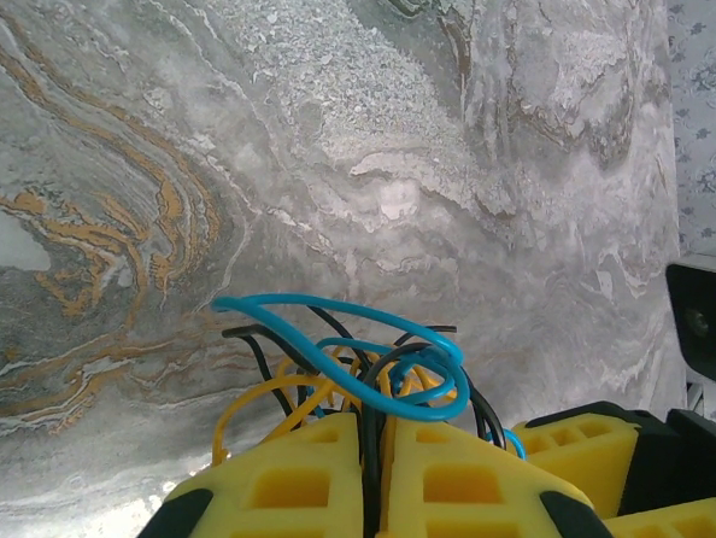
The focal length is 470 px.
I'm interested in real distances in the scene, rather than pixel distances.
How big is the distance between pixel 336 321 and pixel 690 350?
0.413ft

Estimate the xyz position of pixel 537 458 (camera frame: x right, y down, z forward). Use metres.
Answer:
(0.061, 0.064, 0.159)

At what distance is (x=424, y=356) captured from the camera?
0.325 ft

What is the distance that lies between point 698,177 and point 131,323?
0.64 meters

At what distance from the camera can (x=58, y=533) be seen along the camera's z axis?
10.9 cm

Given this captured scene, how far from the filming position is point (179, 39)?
0.13 metres

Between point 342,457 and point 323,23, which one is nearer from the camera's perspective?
point 342,457

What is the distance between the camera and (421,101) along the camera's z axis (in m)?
0.20

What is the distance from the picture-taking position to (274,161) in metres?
0.15

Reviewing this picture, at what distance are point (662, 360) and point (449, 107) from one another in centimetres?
38.9

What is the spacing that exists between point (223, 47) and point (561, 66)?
239 mm

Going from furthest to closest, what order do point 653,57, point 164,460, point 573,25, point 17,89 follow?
point 653,57, point 573,25, point 164,460, point 17,89

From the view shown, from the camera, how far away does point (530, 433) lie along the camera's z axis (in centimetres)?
17.4

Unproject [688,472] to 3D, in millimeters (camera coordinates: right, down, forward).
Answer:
(112, 69, 157)

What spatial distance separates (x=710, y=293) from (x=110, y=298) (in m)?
0.18

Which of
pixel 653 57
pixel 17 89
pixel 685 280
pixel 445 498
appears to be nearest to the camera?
pixel 445 498

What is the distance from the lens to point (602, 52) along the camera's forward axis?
34.2 cm

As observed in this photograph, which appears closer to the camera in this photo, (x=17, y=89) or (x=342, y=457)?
(x=342, y=457)

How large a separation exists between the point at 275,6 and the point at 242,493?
142 mm

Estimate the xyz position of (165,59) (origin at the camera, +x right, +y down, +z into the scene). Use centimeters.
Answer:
(-5.1, -5.6, 12.5)

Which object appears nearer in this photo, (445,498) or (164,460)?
(445,498)

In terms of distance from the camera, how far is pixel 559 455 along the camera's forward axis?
157 millimetres

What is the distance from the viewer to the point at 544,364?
27.8 centimetres
